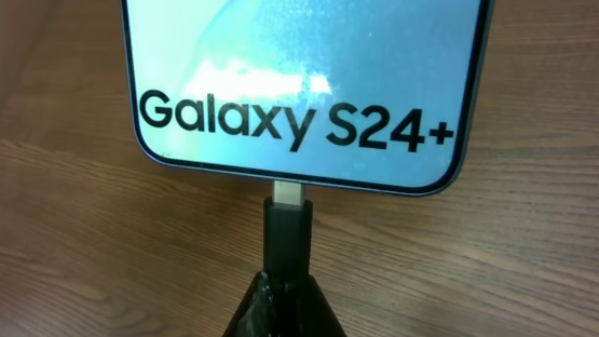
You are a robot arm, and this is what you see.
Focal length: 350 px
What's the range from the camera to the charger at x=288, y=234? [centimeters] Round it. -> Around 9 cm.
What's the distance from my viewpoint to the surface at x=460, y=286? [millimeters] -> Maybe 306 mm.
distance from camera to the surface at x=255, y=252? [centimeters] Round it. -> Estimated at 38 cm.
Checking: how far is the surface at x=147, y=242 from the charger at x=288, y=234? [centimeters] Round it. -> The distance is about 41 cm.
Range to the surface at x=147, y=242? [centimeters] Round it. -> About 44 cm from the camera.
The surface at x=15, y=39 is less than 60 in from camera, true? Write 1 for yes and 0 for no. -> 1
